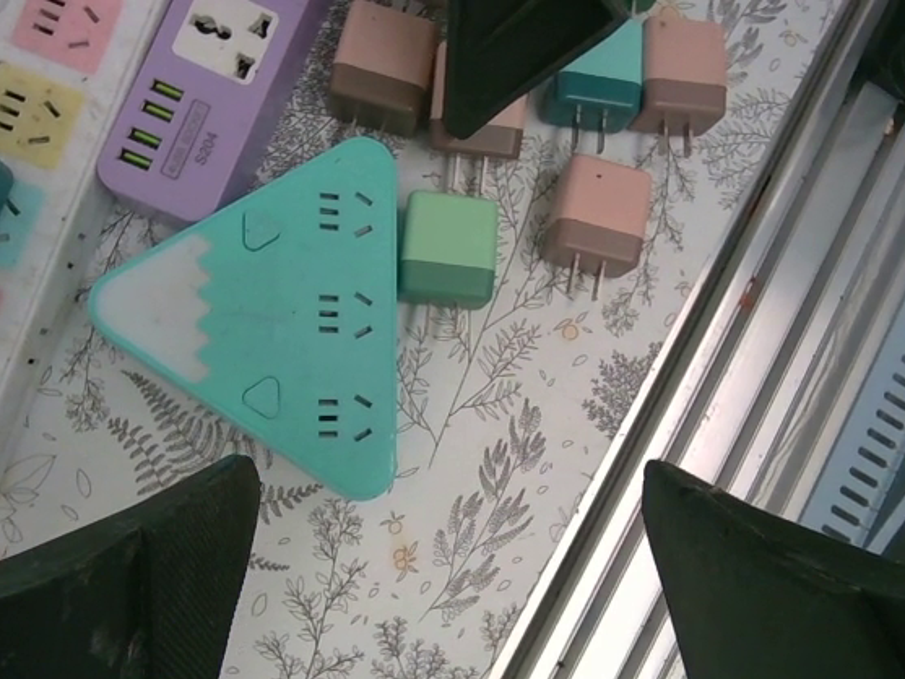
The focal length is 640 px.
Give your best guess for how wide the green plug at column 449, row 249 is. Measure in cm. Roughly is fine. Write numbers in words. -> Four centimetres.
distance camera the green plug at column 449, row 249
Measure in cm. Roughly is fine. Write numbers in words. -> Twenty-seven centimetres.
